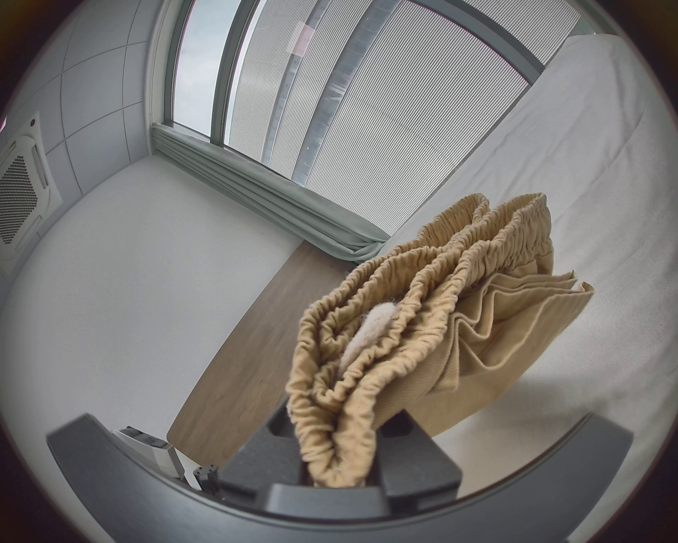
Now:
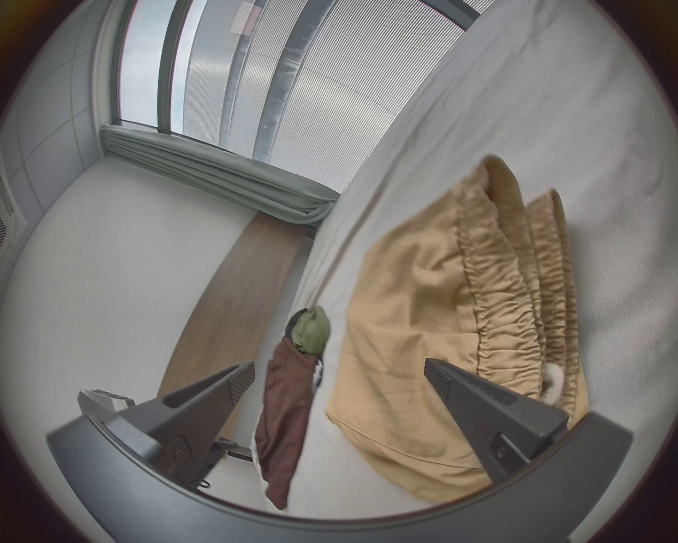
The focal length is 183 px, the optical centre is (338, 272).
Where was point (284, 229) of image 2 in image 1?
[328, 263]
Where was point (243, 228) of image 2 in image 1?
[287, 256]
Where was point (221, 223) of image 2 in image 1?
[266, 248]
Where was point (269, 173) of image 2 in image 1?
[322, 206]
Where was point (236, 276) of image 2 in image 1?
[277, 306]
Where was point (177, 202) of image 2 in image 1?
[223, 218]
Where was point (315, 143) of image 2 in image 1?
[372, 182]
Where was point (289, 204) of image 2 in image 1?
[338, 239]
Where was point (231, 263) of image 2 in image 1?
[273, 292]
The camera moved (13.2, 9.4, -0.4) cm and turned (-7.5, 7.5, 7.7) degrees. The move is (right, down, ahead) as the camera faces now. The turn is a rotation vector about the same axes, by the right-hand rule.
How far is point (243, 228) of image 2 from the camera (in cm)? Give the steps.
In image 1: (287, 256)
Lens distortion: too large to triangulate
Depth by eye ≈ 116.6 cm
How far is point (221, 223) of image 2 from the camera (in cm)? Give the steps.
In image 1: (266, 248)
Lens distortion: too large to triangulate
Depth by eye ≈ 111.7 cm
